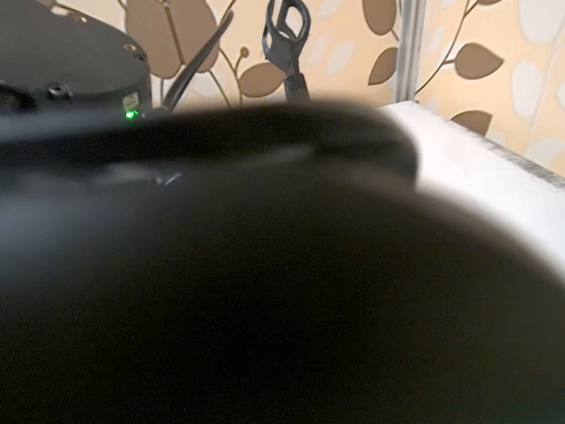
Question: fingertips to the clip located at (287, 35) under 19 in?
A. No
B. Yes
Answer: B

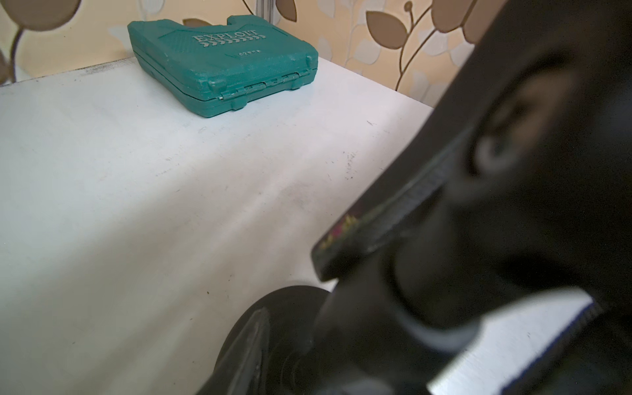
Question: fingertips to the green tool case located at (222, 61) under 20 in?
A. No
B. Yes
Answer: B

